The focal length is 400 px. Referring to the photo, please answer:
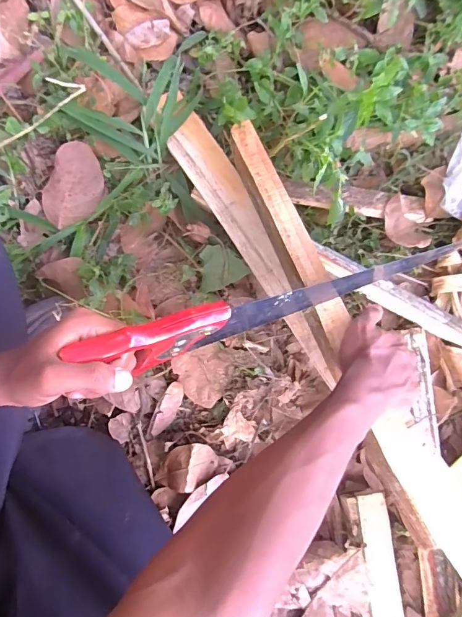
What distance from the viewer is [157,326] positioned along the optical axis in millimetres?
321

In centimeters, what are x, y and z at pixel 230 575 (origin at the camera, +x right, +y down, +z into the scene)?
(-0.1, 15.0, 22.2)

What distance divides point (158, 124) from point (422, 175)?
375 millimetres

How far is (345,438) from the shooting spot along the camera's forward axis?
0.328 metres

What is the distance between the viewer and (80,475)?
42.1 centimetres

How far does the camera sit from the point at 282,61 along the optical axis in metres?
0.591

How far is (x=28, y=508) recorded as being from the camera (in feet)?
1.267

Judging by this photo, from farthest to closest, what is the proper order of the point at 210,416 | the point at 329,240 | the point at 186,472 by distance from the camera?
the point at 329,240
the point at 210,416
the point at 186,472

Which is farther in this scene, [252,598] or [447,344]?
[447,344]

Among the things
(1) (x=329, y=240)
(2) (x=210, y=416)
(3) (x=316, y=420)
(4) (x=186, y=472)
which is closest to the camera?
(3) (x=316, y=420)

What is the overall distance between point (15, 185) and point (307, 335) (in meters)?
0.435

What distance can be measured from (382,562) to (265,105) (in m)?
0.567

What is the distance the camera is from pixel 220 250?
0.525 m

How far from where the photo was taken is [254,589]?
0.721 ft

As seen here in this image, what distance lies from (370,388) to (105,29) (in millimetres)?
609

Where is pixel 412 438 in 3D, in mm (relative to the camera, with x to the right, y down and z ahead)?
(199, 144, 443)

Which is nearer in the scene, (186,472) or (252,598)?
(252,598)

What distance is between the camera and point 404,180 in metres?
0.586

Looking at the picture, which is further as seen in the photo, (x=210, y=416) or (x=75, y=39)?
(x=75, y=39)

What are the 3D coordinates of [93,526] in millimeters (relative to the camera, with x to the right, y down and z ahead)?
(-136, 215, 387)

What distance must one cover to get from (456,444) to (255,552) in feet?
1.273

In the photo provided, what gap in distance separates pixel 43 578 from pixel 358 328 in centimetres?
37.0

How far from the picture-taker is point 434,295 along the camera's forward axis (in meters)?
0.545
